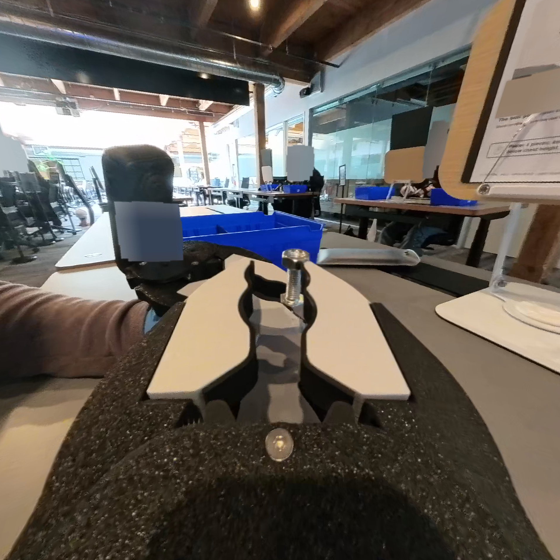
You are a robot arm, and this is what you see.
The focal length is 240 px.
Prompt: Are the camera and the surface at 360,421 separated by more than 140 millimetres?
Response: No

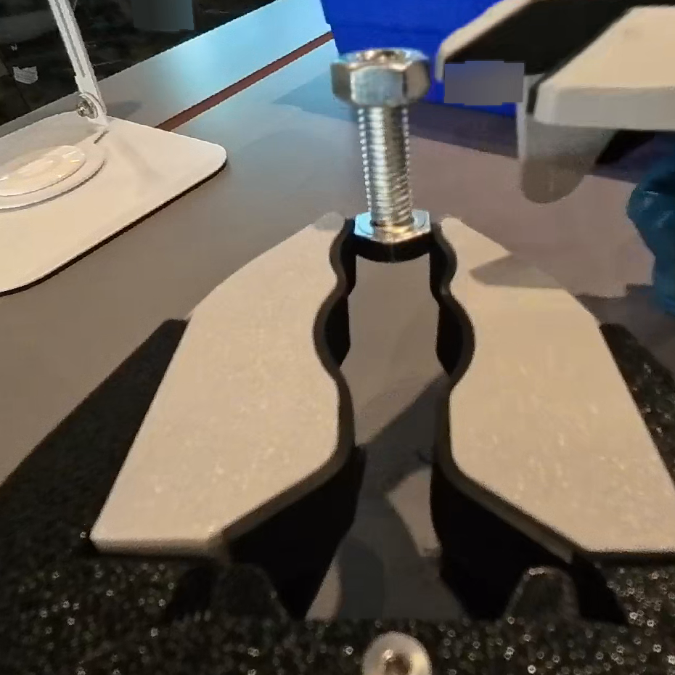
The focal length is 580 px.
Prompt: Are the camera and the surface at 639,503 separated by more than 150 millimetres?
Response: No

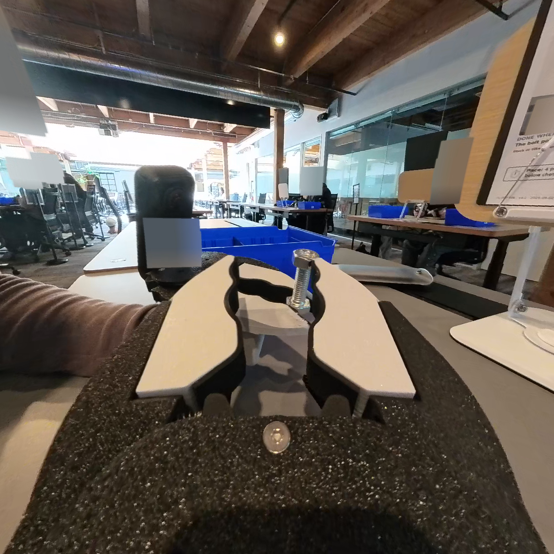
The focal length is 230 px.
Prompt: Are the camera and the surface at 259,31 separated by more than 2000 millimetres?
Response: Yes

